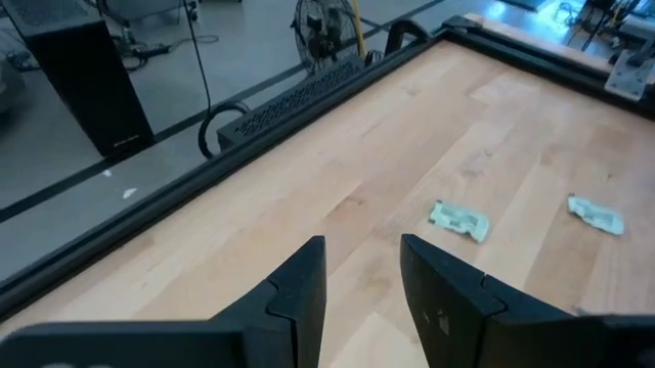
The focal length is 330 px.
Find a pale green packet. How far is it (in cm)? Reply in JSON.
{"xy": [453, 218], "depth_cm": 35.4}
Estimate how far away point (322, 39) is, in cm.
181.4
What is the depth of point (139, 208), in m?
0.31
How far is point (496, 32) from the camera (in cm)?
68.0
